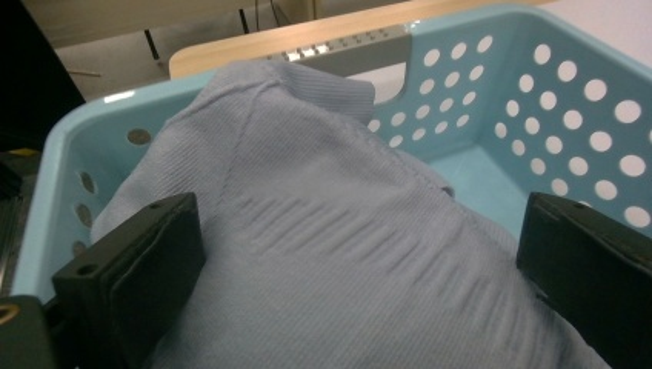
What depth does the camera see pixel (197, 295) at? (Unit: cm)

7.8 centimeters, roughly.

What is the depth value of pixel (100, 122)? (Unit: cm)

Roughly 12.1 centimeters.

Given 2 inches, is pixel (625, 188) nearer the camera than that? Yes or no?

no

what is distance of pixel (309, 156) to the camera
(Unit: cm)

Close to 9.0 centimeters.

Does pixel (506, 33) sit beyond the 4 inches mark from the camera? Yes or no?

yes

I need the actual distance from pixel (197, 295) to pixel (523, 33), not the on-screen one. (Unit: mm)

Around 178 millimeters, point to point.

